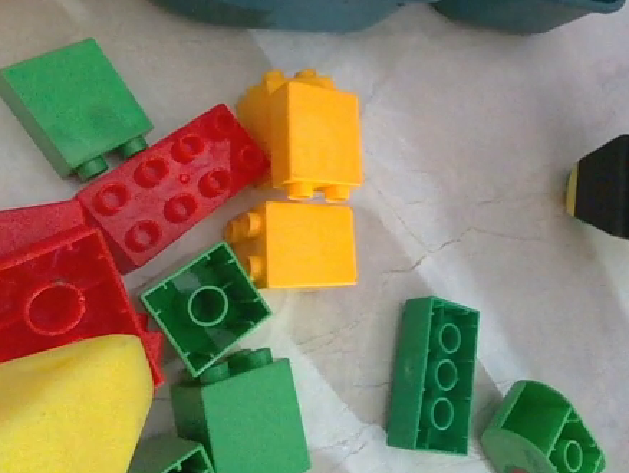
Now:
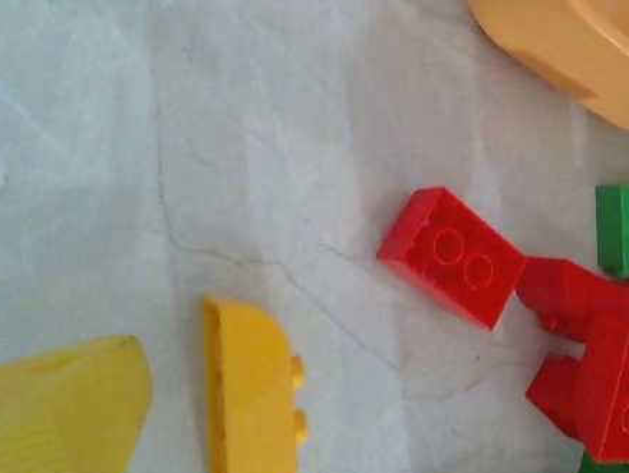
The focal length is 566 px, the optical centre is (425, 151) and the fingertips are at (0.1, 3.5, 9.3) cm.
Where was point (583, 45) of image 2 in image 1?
out of view
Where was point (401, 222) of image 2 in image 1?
out of view
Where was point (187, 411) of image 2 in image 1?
out of view
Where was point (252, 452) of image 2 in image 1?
out of view
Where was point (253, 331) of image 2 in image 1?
out of view
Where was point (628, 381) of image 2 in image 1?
[25, 332]
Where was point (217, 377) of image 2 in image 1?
out of view
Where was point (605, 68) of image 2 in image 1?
out of view
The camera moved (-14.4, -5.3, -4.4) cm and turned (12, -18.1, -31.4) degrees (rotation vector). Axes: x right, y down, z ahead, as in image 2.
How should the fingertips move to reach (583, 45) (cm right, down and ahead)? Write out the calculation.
Match in image 1: out of view, so can't triangulate
Depth by eye ≈ 20.5 cm
Right of the camera = (x - centre x) * depth / focal length = (583 - 425) * 20.5 / 566 = 5.7 cm
Down from the camera = (y - centre y) * depth / focal length = (45 - 151) * 20.5 / 566 = -3.8 cm
Offset = (right, down, depth) - fingertips = (5.7, -3.8, 20.5) - (0.1, 3.5, 9.3) = (5.6, -7.3, 11.2) cm
Between the fingers? no
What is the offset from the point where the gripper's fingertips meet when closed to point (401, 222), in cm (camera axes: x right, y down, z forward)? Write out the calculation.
Match in image 1: out of view, so can't triangulate
Depth by eye ≈ 20.9 cm
Right of the camera = (x - centre x) * depth / focal length = (401 - 425) * 20.9 / 566 = -0.9 cm
Down from the camera = (y - centre y) * depth / focal length = (222 - 151) * 20.9 / 566 = 2.6 cm
Offset = (right, down, depth) - fingertips = (-0.9, 2.6, 20.9) - (0.1, 3.5, 9.3) = (-1.0, -0.9, 11.6) cm
Between the fingers? no
